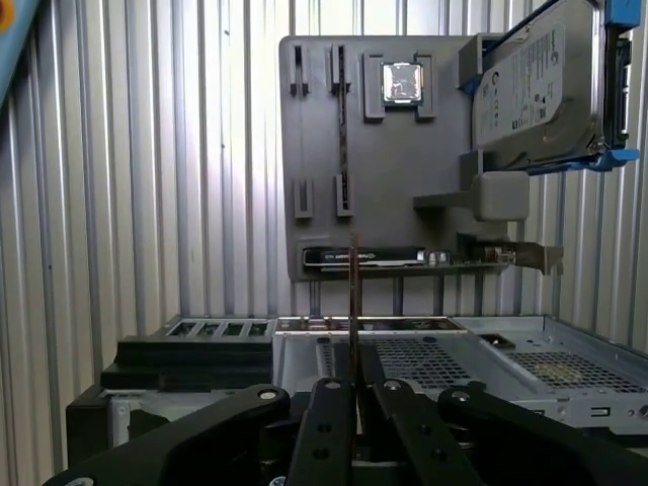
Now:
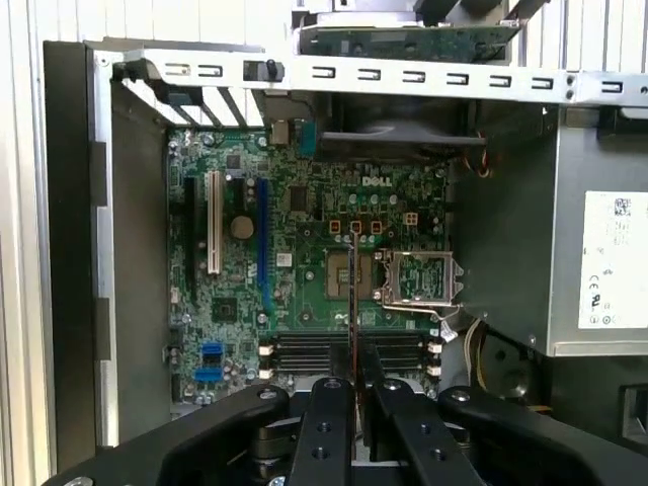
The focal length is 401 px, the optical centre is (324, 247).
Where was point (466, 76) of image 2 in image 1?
hidden
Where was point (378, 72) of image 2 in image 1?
hidden
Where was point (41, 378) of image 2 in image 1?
out of view
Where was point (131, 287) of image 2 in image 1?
out of view
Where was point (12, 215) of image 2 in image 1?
[25, 401]
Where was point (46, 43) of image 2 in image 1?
[68, 407]
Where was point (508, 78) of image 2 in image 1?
hidden
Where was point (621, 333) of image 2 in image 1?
out of view
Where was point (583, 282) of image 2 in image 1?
out of view
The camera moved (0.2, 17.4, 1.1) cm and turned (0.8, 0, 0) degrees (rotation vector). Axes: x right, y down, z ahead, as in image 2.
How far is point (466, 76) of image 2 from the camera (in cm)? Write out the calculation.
Match in image 1: hidden, so can't triangulate
Depth ~ 19.6 cm
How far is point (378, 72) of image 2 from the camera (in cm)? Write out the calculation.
Match in image 1: hidden, so can't triangulate
Depth ~ 19.3 cm
